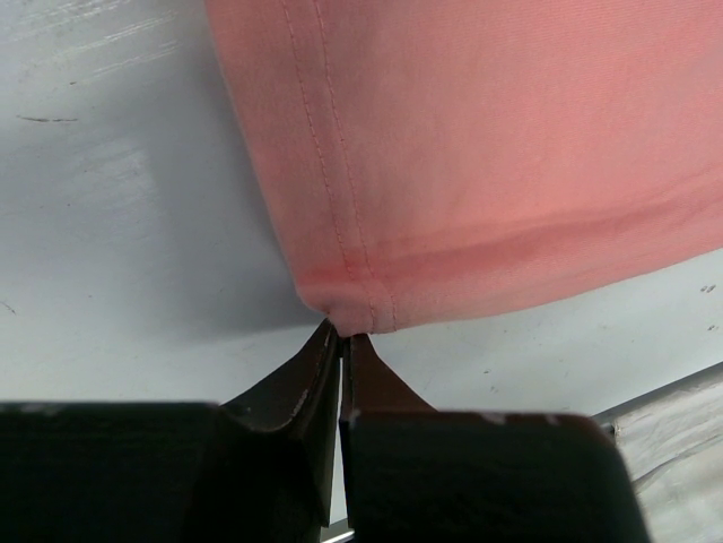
Not the pixel distance, the real one: how far is point (398, 381) from point (515, 456)? Give it in centimeters. Just the number.
=> 6.1
Judging by depth only, is point (106, 261) nearer to the viewer than point (266, 319)? True or false?
=> true
Estimate depth: point (715, 369). Give it in centimeters. Just the number.
=> 27.3
how far is it point (715, 369) to point (106, 261)
Give it in centimeters. Just the number.
=> 33.5
Tell me the distance from the viewpoint to point (22, 368). Give it in centimeters. Just the number.
=> 13.3
